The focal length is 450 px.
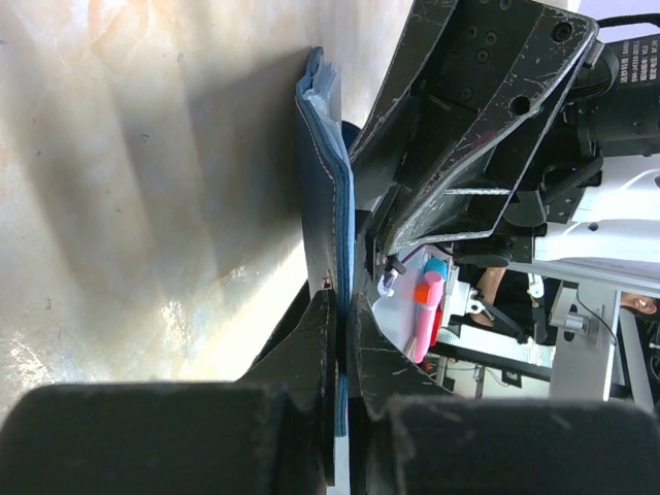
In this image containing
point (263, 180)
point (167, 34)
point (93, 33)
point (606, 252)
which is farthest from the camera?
point (606, 252)

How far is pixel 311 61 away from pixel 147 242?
0.13 meters

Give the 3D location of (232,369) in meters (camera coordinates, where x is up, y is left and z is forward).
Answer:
(-0.058, 0.046, 0.212)

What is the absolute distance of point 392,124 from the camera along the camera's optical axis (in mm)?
197

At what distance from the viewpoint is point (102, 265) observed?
12.5cm

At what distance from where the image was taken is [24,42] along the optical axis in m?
0.09

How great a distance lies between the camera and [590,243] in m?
0.39

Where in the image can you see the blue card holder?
(324, 206)

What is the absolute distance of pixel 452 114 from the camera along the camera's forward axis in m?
0.21

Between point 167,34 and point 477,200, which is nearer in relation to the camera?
point 167,34

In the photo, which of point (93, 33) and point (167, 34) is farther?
point (167, 34)

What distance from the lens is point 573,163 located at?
0.29m

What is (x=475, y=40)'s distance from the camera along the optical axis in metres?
0.20

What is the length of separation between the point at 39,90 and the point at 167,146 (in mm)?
44

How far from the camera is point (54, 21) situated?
0.325ft

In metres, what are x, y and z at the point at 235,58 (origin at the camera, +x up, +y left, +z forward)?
(0.071, 0.035, 0.166)

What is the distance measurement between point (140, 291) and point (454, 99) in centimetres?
15.7

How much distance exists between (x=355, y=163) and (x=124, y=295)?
10.2 centimetres
